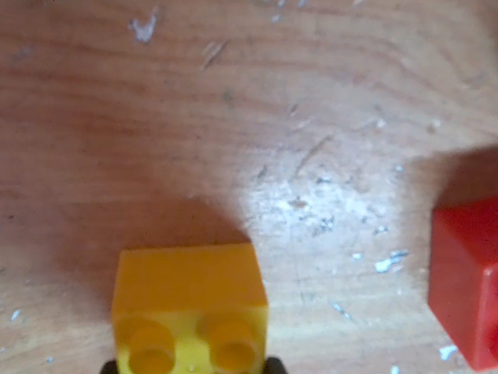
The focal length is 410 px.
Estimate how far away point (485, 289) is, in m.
0.085
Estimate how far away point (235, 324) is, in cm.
8.1
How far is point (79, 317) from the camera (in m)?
0.103
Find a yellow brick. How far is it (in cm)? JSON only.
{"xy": [187, 315], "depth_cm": 8.0}
